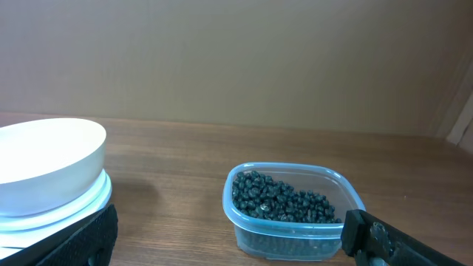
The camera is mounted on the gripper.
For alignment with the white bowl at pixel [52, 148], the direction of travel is left.
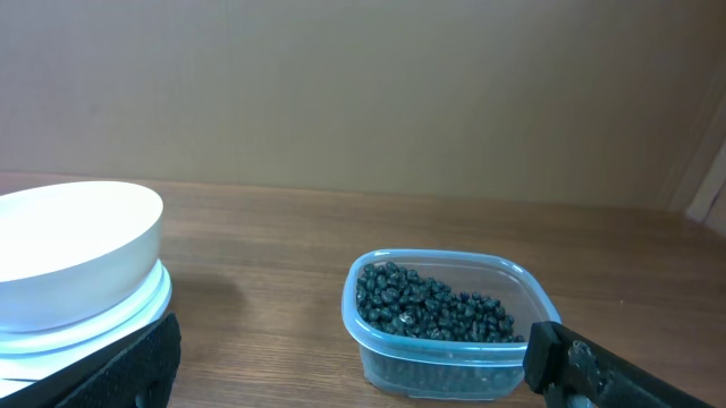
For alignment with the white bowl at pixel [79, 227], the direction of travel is left.
